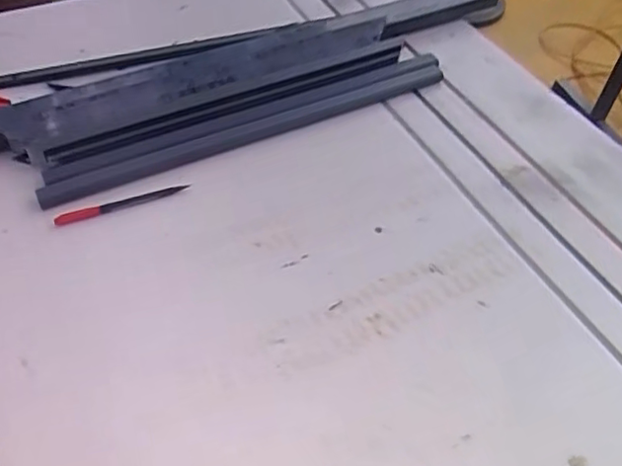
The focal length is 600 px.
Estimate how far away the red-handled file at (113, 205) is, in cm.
70.8
